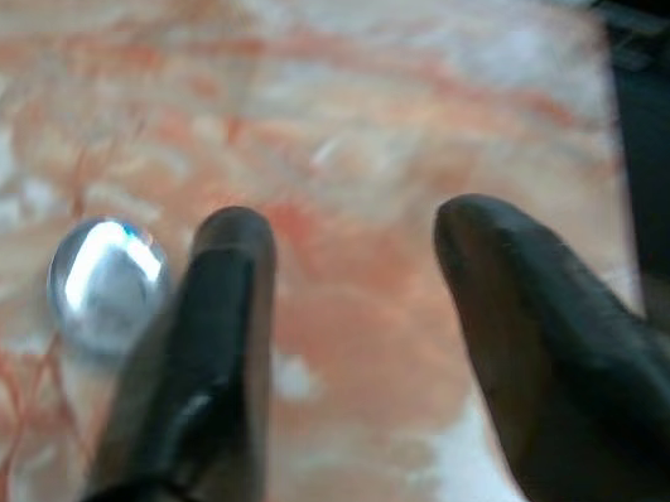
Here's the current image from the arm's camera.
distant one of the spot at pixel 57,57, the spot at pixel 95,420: the spot at pixel 57,57
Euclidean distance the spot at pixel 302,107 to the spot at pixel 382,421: 0.214 metres
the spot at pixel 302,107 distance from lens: 0.325 metres
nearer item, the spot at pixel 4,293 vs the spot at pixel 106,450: the spot at pixel 106,450
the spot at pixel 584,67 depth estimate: 0.492 metres
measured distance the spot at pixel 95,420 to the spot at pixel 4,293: 0.064 metres
